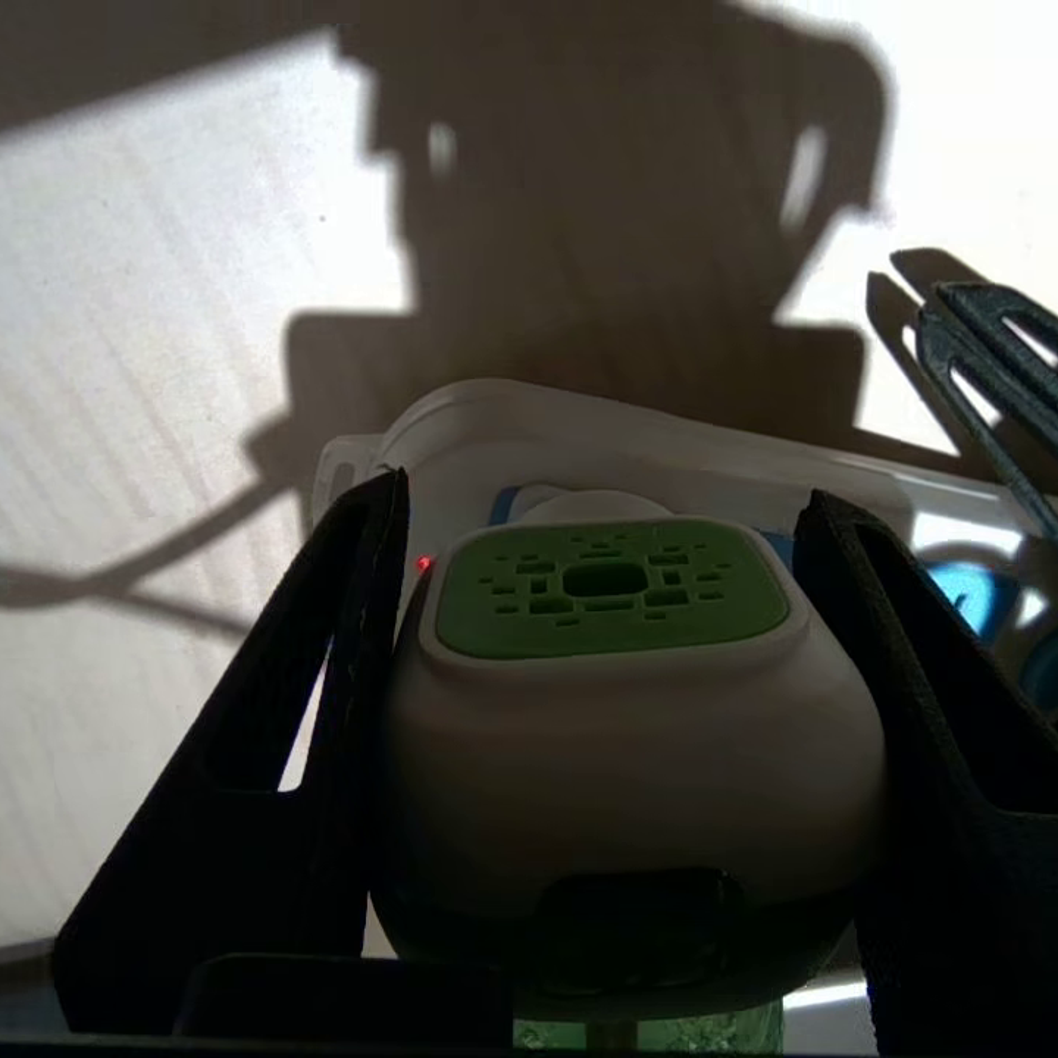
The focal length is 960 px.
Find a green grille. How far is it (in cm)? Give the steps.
Pixel: (613, 585)
Edges: (441, 596), (775, 580)
Size in the image = sqrt((775 - 441)**2 + (596 - 580)**2) = 334 px
Real size ~ 3.5 cm
Distance = focal length * real size / size in the image = 960 * 3.5 / 334 = 10.1 cm
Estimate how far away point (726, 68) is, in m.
0.177
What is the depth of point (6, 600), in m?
0.223
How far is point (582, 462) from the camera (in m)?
0.202
